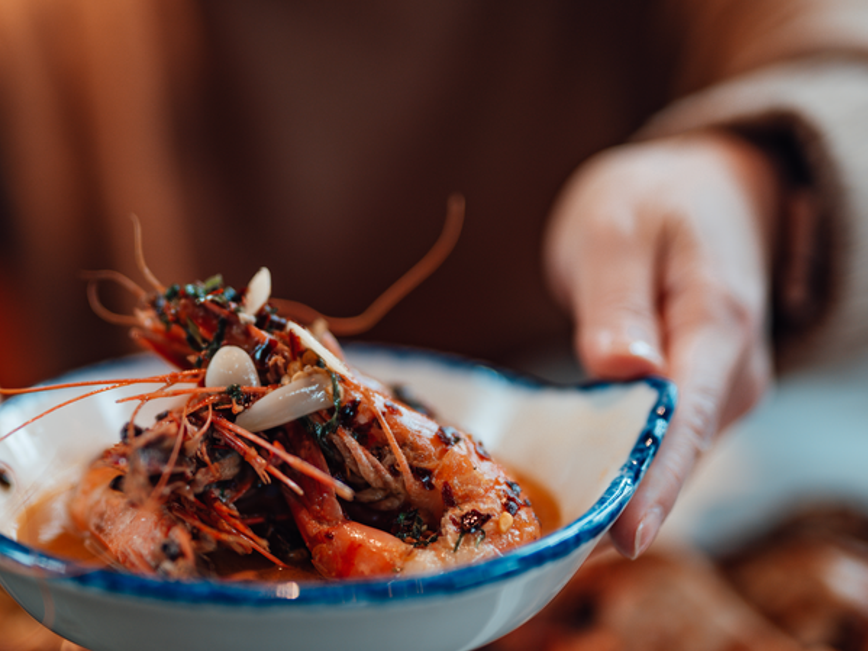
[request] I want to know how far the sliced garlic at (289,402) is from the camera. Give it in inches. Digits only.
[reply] 9.6
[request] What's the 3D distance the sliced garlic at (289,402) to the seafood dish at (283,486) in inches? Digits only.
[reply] 0.8
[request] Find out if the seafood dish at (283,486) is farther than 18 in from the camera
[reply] Nope
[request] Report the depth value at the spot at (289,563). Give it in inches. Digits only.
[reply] 9.7
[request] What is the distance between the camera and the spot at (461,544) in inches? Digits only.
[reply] 9.1
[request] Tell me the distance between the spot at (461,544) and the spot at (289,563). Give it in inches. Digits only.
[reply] 1.6
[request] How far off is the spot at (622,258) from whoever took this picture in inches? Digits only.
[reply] 12.5
